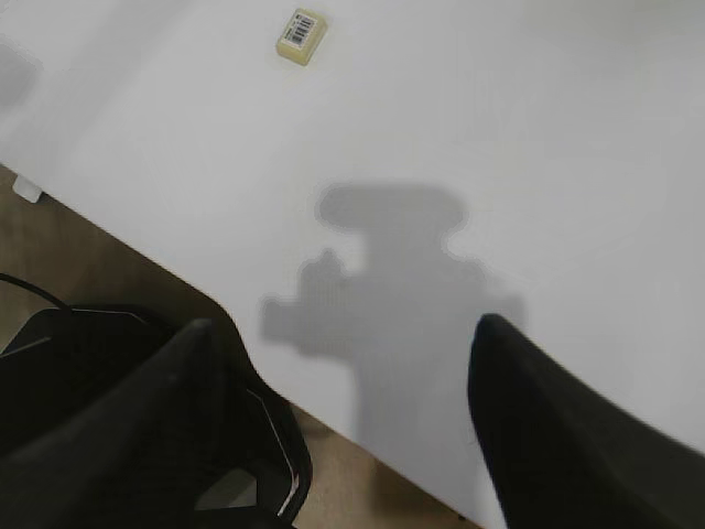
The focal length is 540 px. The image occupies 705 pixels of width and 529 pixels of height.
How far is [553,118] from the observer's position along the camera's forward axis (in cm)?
34.6

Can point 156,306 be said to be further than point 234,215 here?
Yes

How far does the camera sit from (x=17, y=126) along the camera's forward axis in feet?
1.123

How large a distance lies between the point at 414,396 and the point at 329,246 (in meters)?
0.098

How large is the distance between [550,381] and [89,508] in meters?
0.068

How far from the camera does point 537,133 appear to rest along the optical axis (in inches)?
13.49

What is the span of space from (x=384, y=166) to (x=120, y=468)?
11.08 inches

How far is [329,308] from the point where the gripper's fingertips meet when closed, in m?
0.192

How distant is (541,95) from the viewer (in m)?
0.350

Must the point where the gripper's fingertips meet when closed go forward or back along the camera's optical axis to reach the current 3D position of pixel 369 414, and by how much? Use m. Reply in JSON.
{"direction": "forward", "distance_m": 0.176}

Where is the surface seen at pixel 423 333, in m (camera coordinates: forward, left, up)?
(0.308, -0.039, -0.051)

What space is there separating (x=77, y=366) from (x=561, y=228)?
1.971 ft

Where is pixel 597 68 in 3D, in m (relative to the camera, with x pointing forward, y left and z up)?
(0.356, -0.158, 0.114)

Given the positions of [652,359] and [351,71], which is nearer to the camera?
[652,359]

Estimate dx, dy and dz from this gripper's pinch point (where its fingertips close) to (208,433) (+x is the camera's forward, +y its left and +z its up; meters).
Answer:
(-0.012, 0.028, -0.013)

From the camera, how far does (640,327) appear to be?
0.310m

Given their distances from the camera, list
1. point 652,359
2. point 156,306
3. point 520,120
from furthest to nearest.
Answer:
point 156,306 > point 520,120 > point 652,359

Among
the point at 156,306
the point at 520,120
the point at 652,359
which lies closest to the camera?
the point at 652,359

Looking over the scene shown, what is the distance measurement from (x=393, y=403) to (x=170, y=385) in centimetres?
22.5

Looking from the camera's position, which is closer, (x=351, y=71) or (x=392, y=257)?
(x=392, y=257)

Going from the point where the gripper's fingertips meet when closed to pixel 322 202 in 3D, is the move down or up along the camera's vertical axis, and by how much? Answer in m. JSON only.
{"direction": "up", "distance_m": 0.051}

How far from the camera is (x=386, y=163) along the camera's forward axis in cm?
33.7

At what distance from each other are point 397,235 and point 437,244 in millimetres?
25

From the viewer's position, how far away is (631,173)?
0.336 meters

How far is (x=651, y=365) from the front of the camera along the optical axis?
0.999 ft

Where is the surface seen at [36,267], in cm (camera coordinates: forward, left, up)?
(102.7, 59.8, -4.4)

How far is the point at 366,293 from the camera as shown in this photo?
0.315m
